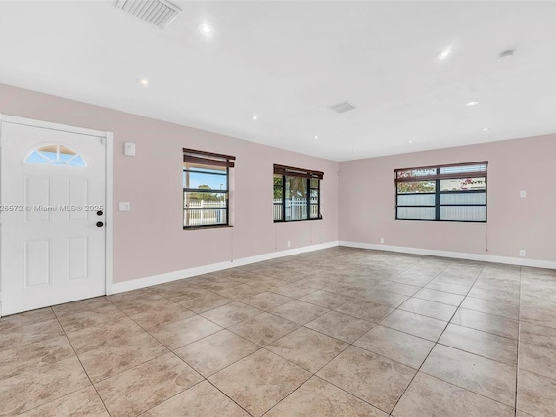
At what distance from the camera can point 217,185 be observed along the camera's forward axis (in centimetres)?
525

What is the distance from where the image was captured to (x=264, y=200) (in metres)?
5.95

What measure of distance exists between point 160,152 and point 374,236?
223 inches

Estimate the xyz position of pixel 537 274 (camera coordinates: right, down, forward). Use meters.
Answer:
(4.59, 1.17, 4.56)

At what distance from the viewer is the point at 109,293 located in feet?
12.5

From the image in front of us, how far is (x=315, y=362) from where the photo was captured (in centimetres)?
211

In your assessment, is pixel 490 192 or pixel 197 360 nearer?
pixel 197 360

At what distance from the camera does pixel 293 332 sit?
262cm

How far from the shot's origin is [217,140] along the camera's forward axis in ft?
16.7

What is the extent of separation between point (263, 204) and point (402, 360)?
424 cm

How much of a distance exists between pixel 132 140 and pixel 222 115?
1.35 metres

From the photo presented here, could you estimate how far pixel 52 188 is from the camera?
343 centimetres

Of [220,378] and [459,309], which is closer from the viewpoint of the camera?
[220,378]

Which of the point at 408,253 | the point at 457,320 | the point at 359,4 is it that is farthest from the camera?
the point at 408,253

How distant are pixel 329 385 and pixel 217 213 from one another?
12.8 feet

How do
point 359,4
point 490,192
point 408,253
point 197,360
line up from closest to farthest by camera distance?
point 359,4 → point 197,360 → point 490,192 → point 408,253

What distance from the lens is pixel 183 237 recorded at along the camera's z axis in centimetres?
460

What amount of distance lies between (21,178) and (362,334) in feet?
13.4

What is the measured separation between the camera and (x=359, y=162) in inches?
300

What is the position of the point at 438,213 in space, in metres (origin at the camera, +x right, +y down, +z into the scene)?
(3.85, 0.13, 6.32)

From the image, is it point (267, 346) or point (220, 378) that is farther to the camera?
point (267, 346)

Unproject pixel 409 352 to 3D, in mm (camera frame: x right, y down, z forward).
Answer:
(1102, 1205, 2208)

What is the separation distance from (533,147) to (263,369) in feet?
21.0
